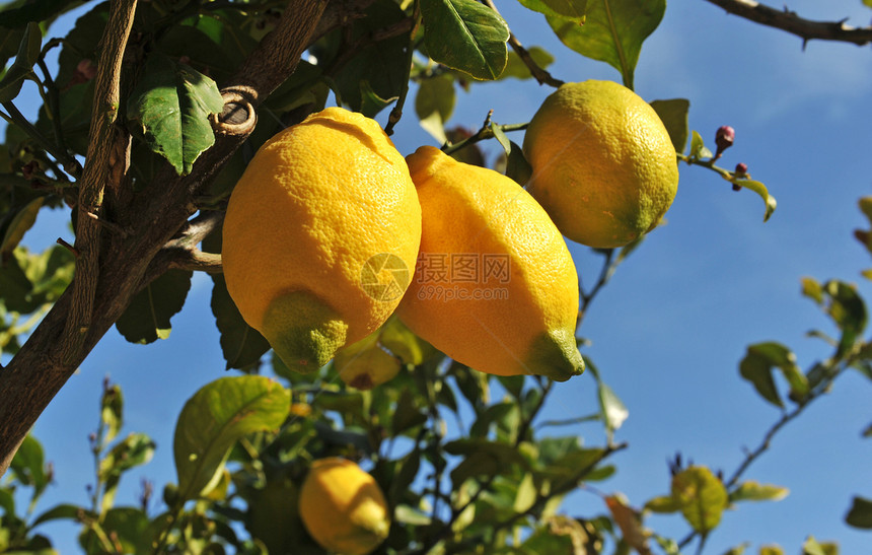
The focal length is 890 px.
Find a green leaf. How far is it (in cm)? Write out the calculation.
Pixel: (222, 425)
Edges: (177, 473), (269, 379)
Size in pixels = √((269 − 177)² + (473 − 379)²) = 132 px
Actual size ≈ 6.7 cm
Distance = focal length × actual size / size in pixels = 890 × 6.7 / 132 = 45.2 cm
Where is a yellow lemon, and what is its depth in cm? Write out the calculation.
Pixel: (321, 235)
Edges: (291, 367), (350, 112)
Size in pixels = √((350 − 291)² + (367 − 112)²) = 262 px
Actual size ≈ 8.5 cm
Distance = focal length × actual size / size in pixels = 890 × 8.5 / 262 = 28.9 cm
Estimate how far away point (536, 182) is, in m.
0.361
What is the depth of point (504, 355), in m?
0.320
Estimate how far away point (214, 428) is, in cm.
45.4
